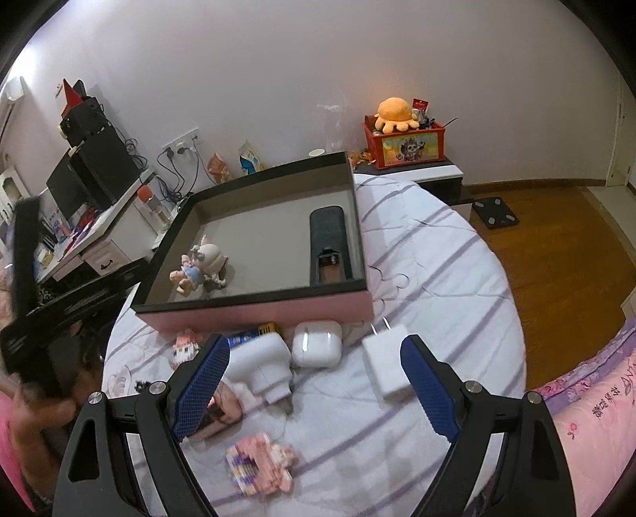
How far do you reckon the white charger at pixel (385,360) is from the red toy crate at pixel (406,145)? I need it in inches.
38.1
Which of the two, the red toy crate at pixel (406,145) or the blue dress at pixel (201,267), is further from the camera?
red toy crate
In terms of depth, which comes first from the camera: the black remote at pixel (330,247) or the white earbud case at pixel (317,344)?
white earbud case
